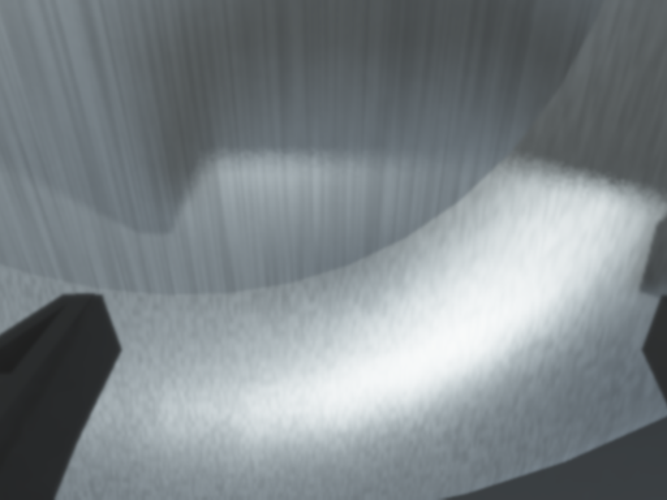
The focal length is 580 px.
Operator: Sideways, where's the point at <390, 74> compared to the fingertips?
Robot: right by 0.1 centimetres
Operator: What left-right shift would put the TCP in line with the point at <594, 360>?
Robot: right by 3.5 centimetres
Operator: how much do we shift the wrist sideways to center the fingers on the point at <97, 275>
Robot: left by 5.0 centimetres
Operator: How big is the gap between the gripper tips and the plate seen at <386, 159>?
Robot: 2.4 centimetres
